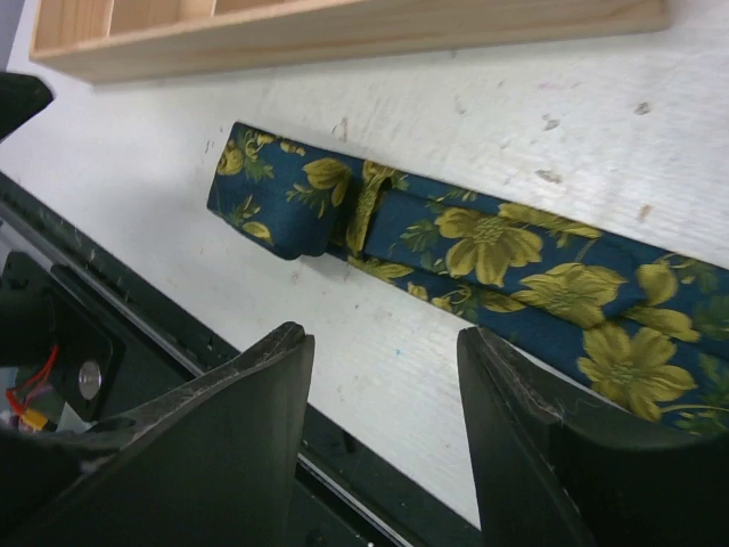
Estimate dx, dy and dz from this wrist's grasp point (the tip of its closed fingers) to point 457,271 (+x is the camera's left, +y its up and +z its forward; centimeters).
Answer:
(-3.5, 1.9, 6.6)

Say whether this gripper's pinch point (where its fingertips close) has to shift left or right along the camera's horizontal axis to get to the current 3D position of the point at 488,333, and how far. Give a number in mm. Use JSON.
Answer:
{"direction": "right", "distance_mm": 27}

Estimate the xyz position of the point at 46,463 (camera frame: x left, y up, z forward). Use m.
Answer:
(0.027, -0.016, 0.043)

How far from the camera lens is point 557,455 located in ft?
0.213

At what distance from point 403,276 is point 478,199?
0.051 meters

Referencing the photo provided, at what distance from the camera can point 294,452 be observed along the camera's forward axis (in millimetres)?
129

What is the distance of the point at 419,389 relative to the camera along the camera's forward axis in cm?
24.0

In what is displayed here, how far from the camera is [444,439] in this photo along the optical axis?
0.231 m

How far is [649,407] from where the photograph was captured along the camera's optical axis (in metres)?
0.177

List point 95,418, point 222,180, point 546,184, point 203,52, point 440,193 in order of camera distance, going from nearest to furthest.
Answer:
point 546,184
point 440,193
point 222,180
point 203,52
point 95,418

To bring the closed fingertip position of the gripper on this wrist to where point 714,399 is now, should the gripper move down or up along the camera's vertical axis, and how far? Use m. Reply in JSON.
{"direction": "down", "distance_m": 0.026}

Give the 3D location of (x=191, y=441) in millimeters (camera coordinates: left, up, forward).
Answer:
(22, -22, 65)

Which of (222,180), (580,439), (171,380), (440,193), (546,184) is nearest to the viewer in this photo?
(580,439)

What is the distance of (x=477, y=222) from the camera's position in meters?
0.217

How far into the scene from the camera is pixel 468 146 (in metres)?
0.236

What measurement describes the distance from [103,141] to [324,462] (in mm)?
329

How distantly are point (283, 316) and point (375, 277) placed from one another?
69 millimetres

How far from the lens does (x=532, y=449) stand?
76mm

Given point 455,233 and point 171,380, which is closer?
point 455,233

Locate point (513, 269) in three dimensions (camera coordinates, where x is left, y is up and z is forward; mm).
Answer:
(-62, 2, 202)

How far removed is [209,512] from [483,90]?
8.63 inches

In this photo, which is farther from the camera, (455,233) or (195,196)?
(195,196)

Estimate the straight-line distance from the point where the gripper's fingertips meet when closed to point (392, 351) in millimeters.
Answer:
104

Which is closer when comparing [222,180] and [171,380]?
[222,180]

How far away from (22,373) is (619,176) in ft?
1.543

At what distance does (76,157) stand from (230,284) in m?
0.237

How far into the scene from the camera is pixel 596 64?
206mm
